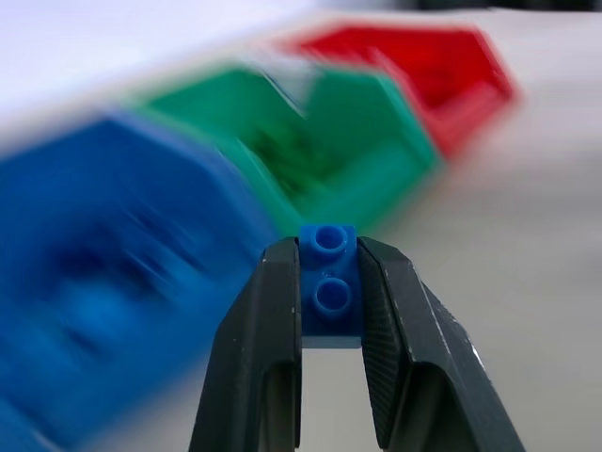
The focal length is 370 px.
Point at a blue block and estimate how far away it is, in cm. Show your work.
Pixel: (331, 289)
Edges: (328, 225), (333, 346)
Size in the image = √((333 - 328)² + (346 - 225)²) = 121 px
Actual size ≈ 2.9 cm
Depth = focal length × actual size / size in the image = 370 × 2.9 / 121 = 8.9 cm
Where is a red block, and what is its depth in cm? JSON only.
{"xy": [448, 72], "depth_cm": 31.7}
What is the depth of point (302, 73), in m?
0.276
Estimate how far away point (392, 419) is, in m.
0.064
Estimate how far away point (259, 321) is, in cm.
6.4
